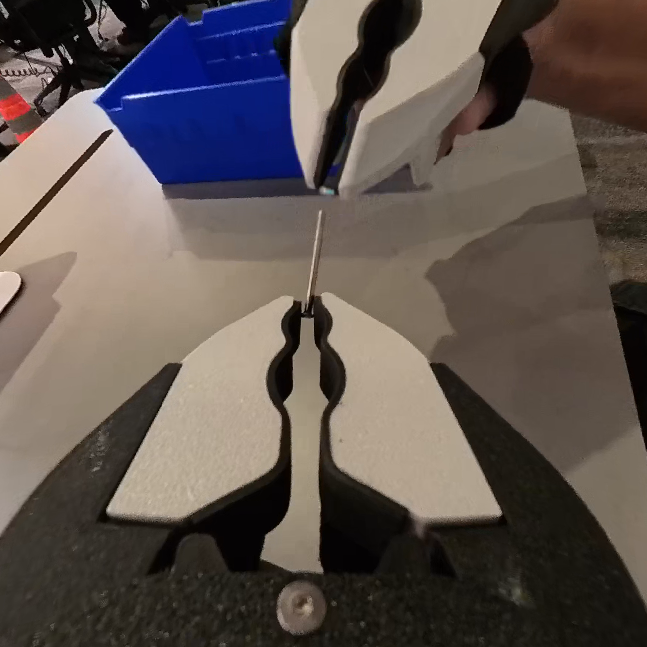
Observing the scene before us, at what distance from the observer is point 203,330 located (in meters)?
0.317

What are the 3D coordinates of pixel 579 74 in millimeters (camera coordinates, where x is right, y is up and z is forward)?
(151, 147, 247)

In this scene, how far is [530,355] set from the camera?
25.6 cm

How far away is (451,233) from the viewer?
0.332 m

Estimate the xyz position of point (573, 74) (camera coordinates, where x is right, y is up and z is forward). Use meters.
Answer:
(0.147, 0.147, 0.247)

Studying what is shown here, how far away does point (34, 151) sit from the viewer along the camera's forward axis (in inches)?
23.47

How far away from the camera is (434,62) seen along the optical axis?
0.400ft

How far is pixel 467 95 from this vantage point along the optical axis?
13.0 centimetres

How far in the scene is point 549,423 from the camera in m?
0.229

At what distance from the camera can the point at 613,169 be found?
139.9 cm

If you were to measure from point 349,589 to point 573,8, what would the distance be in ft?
0.983

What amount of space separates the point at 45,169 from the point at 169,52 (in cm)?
24.3

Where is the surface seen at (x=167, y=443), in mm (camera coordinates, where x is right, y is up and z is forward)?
(-29, -23, 73)

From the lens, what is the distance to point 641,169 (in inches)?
54.20
